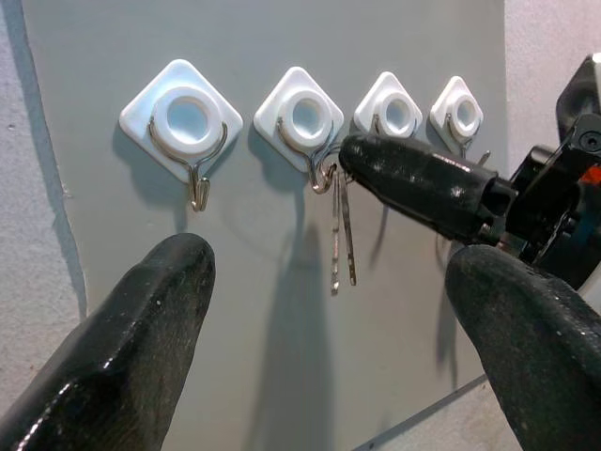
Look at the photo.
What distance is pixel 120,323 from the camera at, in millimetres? 61 millimetres
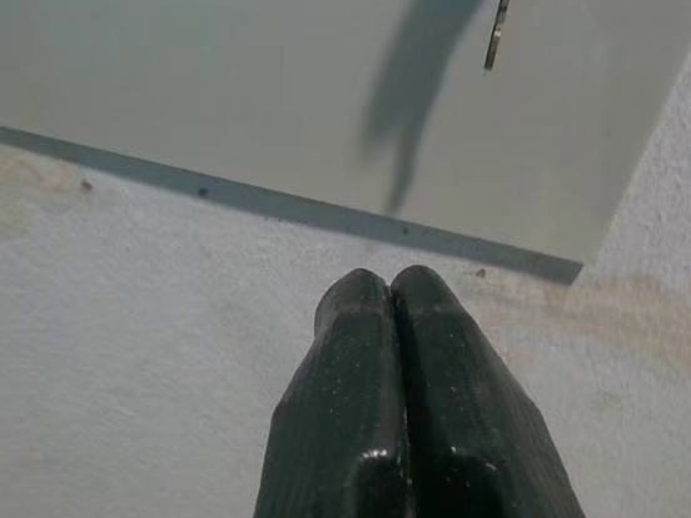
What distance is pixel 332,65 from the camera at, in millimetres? 168 millimetres
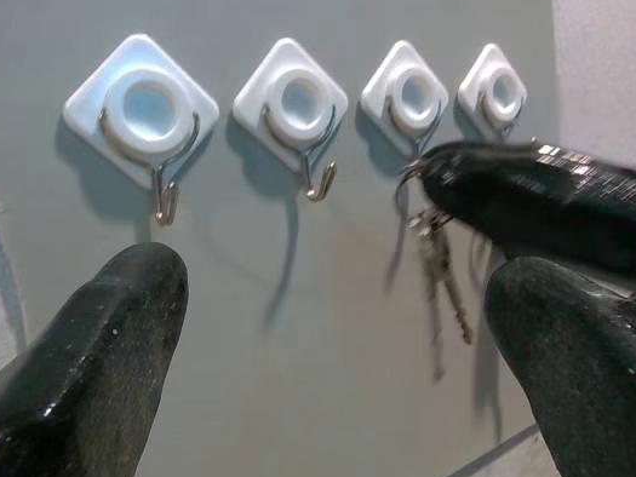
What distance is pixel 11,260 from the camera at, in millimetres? 153 millimetres
